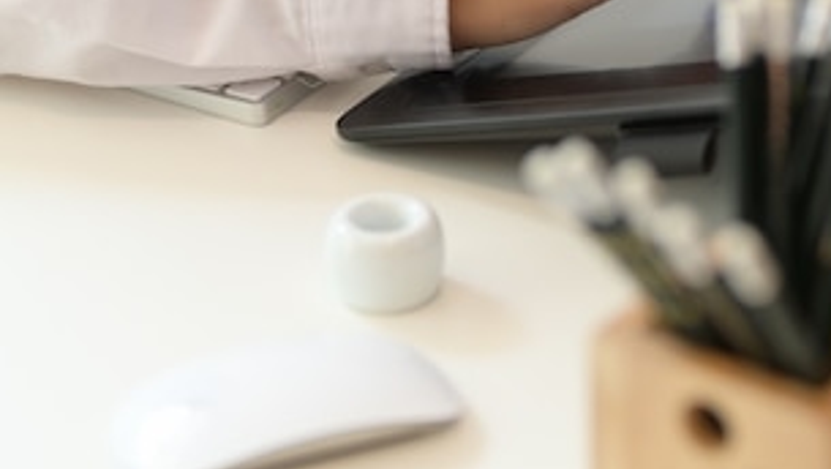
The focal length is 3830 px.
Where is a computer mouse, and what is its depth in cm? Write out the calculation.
Pixel: (279, 407)
Edges: (113, 440), (445, 377)
Apparent size = √((445 − 113)² + (440 − 377)²) = 338 px
Physical size ≈ 10.2 cm
Distance from the camera = focal length × physical size / apparent size = 3830 × 10.2 / 338 = 115.6 cm
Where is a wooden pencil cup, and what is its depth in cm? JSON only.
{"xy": [791, 451], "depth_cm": 100.6}
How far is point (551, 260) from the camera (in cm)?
125.0
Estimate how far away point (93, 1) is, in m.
1.323
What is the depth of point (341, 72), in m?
1.335
